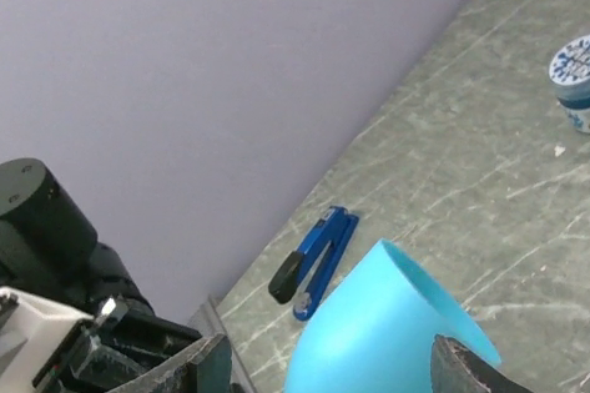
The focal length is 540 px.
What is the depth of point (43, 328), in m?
0.280
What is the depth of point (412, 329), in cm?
22.9
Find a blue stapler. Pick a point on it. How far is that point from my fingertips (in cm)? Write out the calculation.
Where the fingertips would meet: at (330, 346), depth ≈ 14.9 cm
Blue stapler: at (321, 248), depth ≈ 67.8 cm
Ahead = object depth − fingertip depth = 67.8 − 14.9 = 52.9 cm
Right of the fingertips ≈ -3.2 cm
Down from the fingertips ≈ -5.5 cm
Total distance = √(ahead² + right² + down²) = √(52.9² + (-3.2)² + (-5.5)²) = 53.3 cm
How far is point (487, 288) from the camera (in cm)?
53.0
